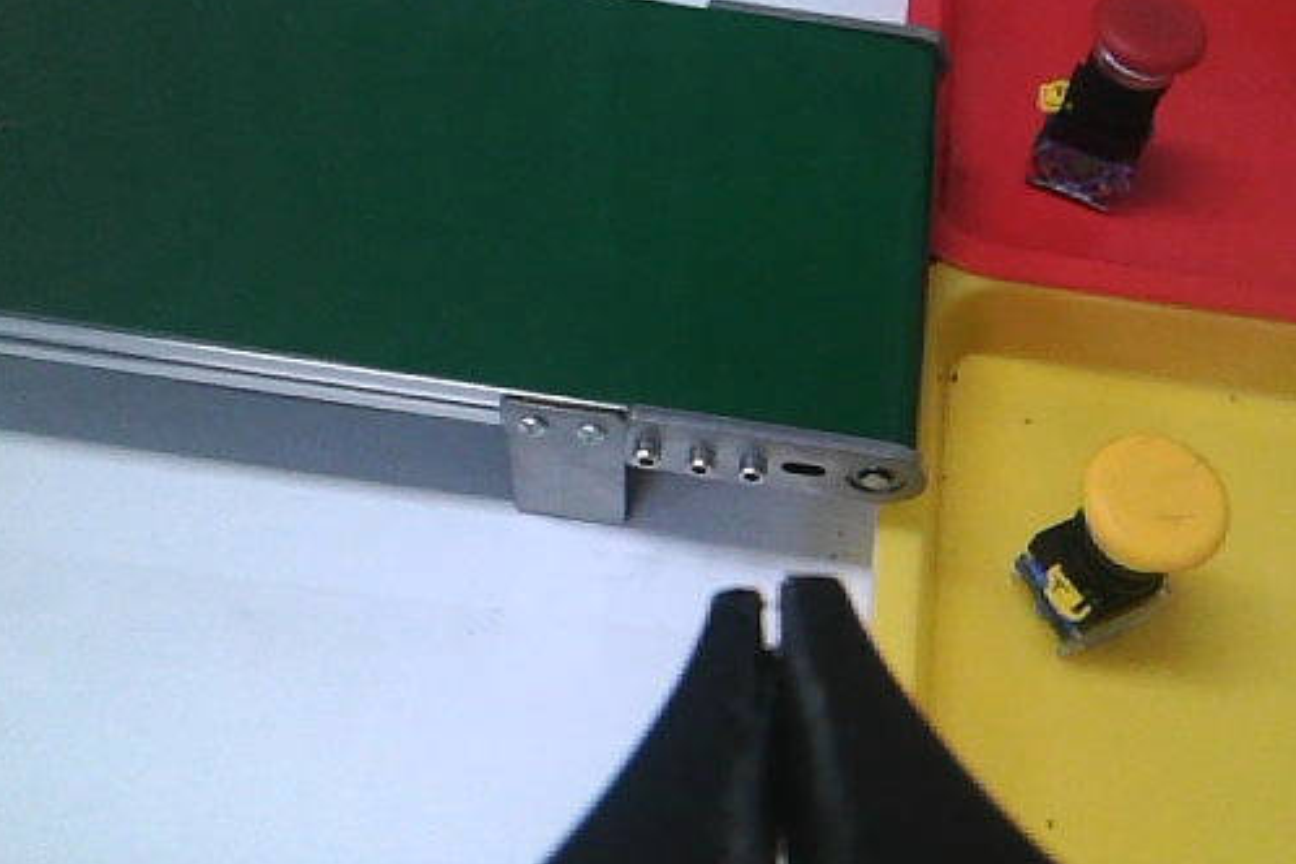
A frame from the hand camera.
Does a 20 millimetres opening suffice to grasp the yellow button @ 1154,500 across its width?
No
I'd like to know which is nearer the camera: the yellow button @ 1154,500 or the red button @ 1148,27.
The yellow button
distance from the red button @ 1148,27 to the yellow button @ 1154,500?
16.7 centimetres
